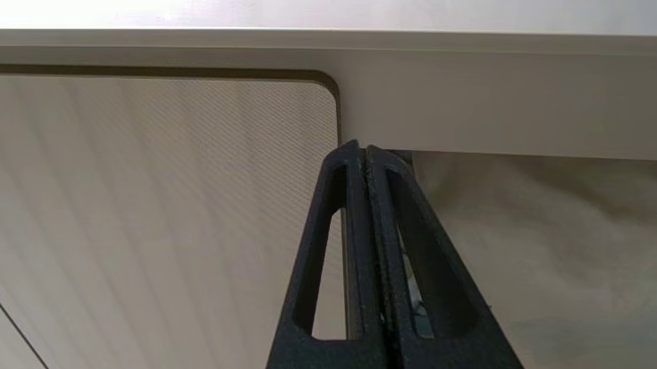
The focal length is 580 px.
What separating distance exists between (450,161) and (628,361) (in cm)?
32.4

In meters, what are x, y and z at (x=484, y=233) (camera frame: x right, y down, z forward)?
(0.184, 0.057, 0.691)

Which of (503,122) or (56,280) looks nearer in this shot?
(503,122)

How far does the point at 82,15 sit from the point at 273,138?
0.164 metres

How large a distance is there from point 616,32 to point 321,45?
0.186 metres

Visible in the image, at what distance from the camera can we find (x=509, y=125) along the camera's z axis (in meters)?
0.428

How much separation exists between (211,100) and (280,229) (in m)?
0.142

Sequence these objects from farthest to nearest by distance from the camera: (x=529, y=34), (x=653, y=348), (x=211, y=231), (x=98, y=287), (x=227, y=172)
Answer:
(x=653, y=348)
(x=98, y=287)
(x=211, y=231)
(x=227, y=172)
(x=529, y=34)

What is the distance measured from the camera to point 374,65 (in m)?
0.403

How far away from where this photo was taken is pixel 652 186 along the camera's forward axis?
0.663 m

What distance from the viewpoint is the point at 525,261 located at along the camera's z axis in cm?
68.6

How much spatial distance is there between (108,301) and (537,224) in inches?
19.49

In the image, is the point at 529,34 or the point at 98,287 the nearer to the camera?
the point at 529,34

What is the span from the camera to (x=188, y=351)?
0.688 meters

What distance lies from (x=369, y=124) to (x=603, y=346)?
464mm

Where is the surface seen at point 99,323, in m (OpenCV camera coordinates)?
(-0.266, 0.162, 0.667)

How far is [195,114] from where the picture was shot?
43.7cm

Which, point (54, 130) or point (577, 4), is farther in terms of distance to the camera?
point (54, 130)

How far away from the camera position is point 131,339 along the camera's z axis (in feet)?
2.246

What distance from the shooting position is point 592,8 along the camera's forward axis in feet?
1.283

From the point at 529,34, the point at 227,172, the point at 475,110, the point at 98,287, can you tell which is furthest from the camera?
the point at 98,287

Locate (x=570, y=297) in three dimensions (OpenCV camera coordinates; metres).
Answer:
(0.283, 0.132, 0.686)

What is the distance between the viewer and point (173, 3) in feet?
1.391
